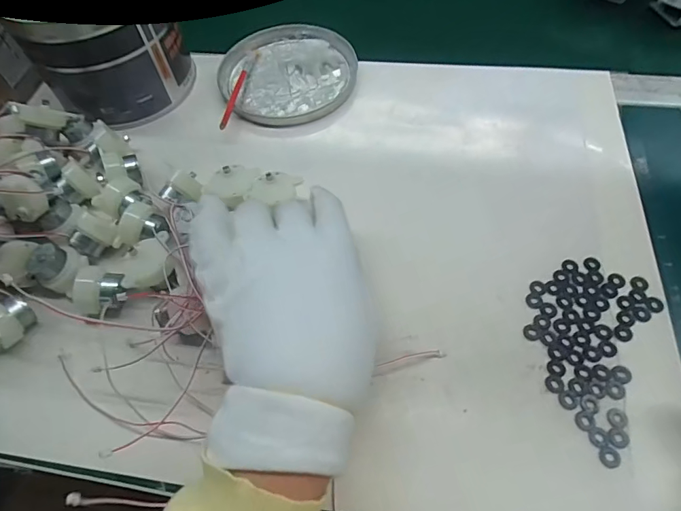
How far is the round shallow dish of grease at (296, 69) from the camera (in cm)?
43.0
